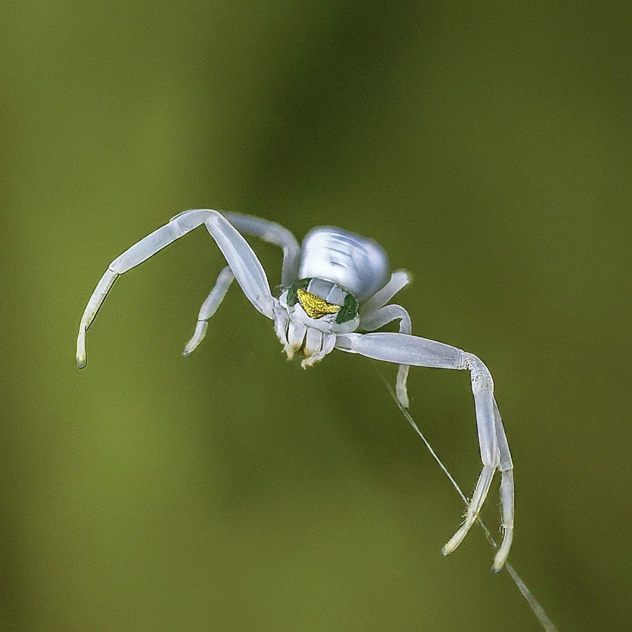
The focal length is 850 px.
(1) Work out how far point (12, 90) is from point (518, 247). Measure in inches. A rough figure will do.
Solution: 1 inch
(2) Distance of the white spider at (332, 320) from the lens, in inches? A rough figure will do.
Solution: 1 inch
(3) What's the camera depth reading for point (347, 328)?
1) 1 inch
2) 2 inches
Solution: 1) 1 inch
